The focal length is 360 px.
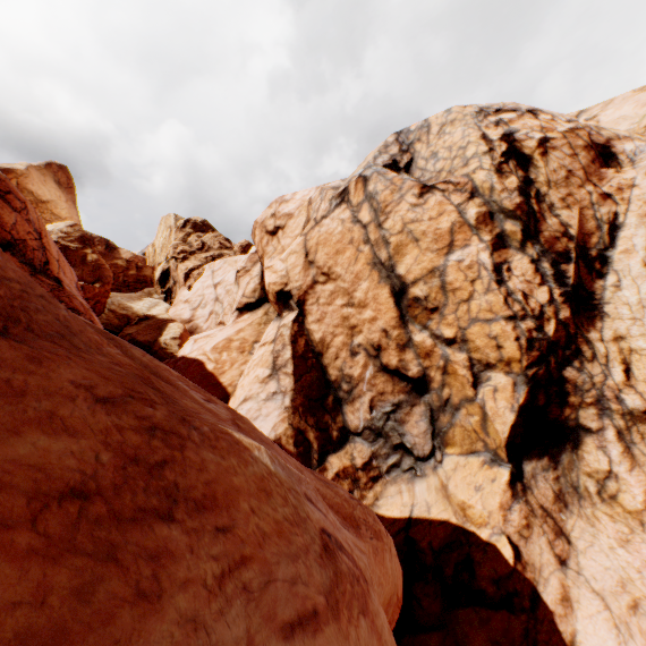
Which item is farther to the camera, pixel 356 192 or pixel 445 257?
pixel 356 192

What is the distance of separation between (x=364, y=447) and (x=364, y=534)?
36.9 feet

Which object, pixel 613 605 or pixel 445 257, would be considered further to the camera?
pixel 445 257

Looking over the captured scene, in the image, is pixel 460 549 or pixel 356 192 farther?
pixel 356 192

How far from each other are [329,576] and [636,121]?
104 feet

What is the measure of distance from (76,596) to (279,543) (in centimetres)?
112

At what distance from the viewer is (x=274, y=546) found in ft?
6.72

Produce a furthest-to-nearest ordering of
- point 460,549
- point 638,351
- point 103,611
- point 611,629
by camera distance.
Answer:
point 638,351
point 460,549
point 611,629
point 103,611

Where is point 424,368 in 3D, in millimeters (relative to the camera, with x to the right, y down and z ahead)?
(4621, 2097, 16371)

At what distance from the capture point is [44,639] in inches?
42.6

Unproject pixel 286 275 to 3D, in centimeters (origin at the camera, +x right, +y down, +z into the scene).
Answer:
(-206, -263, 2050)

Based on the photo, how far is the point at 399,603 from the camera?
24.4 feet

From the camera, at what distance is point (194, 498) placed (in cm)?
191

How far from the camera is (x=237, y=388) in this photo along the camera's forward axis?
19674 millimetres

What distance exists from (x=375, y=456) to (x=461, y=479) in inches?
168

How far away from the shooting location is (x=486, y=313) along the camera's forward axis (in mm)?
14846

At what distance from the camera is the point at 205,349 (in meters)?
22.5

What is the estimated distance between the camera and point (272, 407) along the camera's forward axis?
667 inches

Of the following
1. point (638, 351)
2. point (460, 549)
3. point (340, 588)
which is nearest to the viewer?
point (340, 588)

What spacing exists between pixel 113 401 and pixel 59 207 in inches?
2305

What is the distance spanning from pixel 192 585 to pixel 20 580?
611 millimetres

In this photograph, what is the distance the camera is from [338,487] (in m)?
7.83

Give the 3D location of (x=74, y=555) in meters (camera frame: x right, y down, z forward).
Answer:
(-0.88, 0.83, 1.29)
